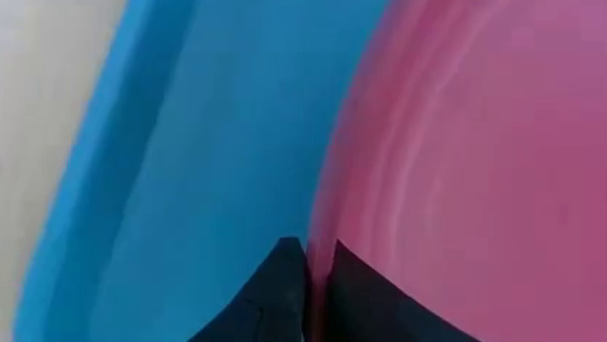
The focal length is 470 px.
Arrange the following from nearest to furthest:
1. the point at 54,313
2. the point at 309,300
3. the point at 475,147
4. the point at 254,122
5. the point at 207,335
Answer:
1. the point at 207,335
2. the point at 309,300
3. the point at 475,147
4. the point at 54,313
5. the point at 254,122

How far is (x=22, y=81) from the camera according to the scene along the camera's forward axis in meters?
0.168

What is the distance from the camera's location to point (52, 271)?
0.159 m

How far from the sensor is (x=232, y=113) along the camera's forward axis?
19.0 centimetres

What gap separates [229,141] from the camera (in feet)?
0.619

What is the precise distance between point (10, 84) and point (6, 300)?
3.18 inches

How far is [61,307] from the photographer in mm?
161

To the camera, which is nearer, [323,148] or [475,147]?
[475,147]

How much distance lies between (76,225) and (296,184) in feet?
0.284

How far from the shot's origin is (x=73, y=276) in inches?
6.40

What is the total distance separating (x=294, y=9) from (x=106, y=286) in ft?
0.448

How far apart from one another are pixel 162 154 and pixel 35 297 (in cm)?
6.9

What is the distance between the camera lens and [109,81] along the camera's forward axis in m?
0.168

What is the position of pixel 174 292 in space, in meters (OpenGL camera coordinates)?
(-0.050, -0.047, -0.177)

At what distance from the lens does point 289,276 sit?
0.083 metres

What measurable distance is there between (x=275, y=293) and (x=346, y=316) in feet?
0.039

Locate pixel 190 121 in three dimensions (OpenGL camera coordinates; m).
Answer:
(-0.046, 0.020, -0.185)

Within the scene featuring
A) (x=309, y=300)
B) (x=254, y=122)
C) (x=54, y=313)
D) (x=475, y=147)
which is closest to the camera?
(x=309, y=300)

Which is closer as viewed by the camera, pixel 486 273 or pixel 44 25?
pixel 486 273

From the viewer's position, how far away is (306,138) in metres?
0.197

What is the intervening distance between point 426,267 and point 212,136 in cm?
10.1

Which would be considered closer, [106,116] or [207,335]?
[207,335]

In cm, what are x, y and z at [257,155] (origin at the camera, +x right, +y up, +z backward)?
(-1.9, 0.6, -19.1)
